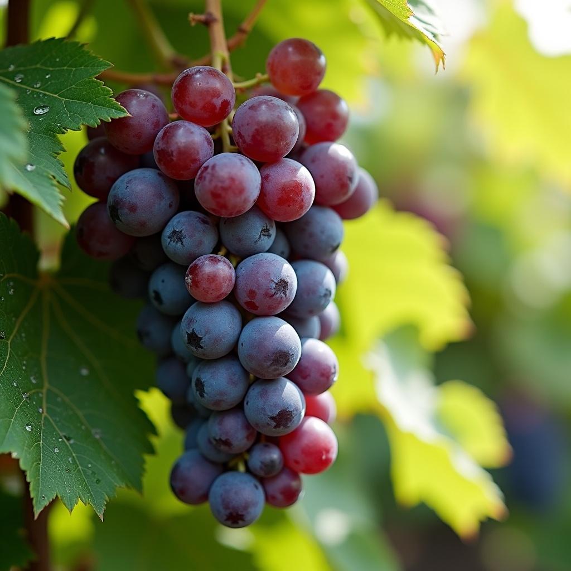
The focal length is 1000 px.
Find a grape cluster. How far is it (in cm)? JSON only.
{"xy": [232, 267], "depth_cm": 25.7}
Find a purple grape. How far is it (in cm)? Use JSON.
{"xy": [142, 201], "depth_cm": 25.6}
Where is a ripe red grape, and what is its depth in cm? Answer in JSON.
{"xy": [295, 66], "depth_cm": 27.7}
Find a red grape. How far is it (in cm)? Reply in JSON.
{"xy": [265, 128], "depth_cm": 25.1}
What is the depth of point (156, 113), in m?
0.263
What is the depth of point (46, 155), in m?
0.244
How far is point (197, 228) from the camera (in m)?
0.256
